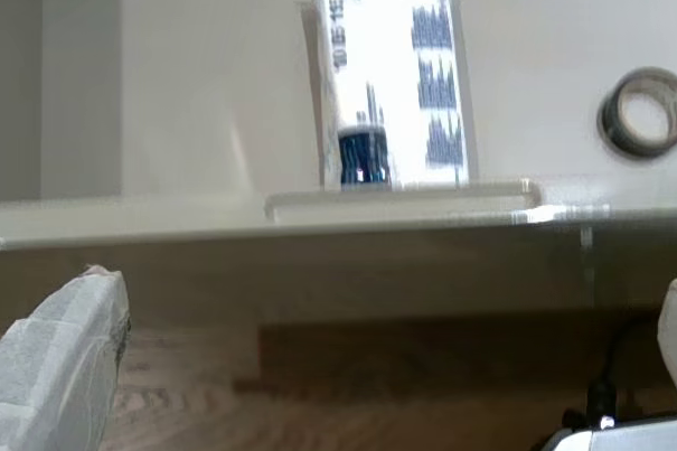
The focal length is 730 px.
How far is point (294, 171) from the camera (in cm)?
52.2
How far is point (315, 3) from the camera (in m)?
0.54
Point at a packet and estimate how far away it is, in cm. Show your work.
Position in the image: (394, 82)
Edges: (326, 89), (458, 75)
Span in the image = √((458 − 326)² + (89 − 75)²) = 133 px
Actual span ≈ 9.3 cm
Distance from the camera = focal length × actual span / span in the image = 730 × 9.3 / 133 = 51.0 cm
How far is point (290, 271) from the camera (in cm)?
37.8
